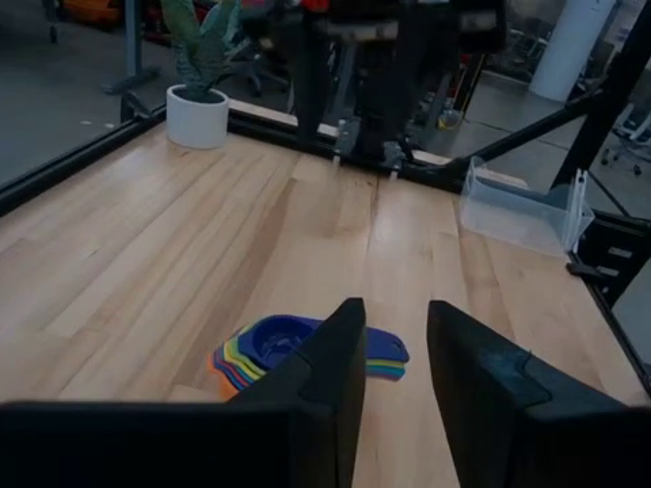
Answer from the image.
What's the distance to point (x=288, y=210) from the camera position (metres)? The camera is 0.619 m from point (x=288, y=210).
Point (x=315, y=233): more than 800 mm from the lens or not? Nope
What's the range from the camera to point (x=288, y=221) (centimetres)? Roughly 59.8 cm.
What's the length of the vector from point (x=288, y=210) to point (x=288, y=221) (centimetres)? My estimate is 2.7 cm.
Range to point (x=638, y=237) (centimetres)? About 78.0 cm.
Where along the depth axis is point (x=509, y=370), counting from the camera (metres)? Roughly 0.068 m from the viewpoint.
